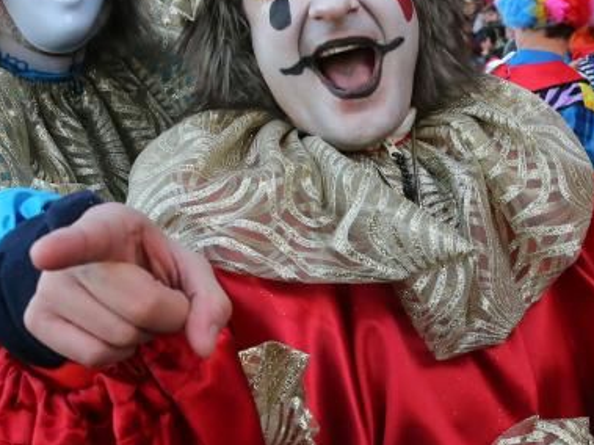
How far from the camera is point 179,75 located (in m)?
2.20

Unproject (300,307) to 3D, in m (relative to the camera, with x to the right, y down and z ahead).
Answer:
(0.00, 0.11, 1.49)

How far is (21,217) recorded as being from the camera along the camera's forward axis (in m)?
1.54

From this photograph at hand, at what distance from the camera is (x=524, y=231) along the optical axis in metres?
1.56

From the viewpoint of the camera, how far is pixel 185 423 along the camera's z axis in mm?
1177

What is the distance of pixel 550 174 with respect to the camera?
1.60 metres

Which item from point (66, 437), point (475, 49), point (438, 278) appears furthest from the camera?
point (475, 49)

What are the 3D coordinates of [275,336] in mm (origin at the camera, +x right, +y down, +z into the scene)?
(-26, 141, 1472)

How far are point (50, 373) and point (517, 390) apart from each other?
24.9 inches

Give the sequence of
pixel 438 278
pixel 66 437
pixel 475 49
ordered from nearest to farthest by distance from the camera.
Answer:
1. pixel 66 437
2. pixel 438 278
3. pixel 475 49

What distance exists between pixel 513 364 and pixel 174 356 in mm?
558

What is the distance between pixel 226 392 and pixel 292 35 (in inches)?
24.0

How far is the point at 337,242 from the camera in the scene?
1464 mm

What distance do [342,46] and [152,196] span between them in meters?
0.34

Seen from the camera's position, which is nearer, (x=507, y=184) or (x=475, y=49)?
(x=507, y=184)

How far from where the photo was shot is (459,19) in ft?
5.91

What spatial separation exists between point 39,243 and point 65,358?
18 centimetres

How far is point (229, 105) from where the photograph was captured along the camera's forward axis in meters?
1.69

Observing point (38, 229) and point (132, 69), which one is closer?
point (38, 229)

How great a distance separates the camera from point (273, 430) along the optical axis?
140 cm

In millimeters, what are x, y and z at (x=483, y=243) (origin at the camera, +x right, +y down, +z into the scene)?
(243, 28, 1527)

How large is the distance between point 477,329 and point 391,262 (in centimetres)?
14
